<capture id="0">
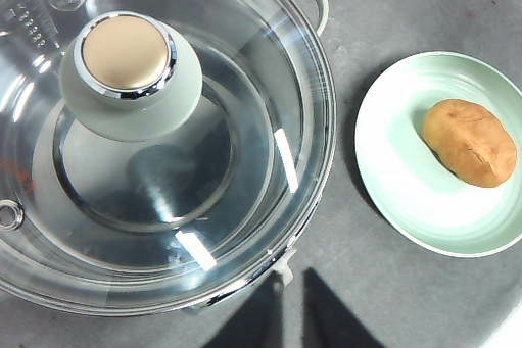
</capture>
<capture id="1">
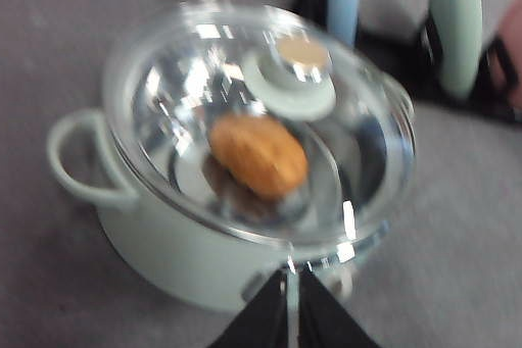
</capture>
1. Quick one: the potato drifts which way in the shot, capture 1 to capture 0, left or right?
right
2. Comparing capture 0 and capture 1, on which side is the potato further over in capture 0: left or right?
right
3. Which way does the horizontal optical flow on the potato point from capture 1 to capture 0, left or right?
right
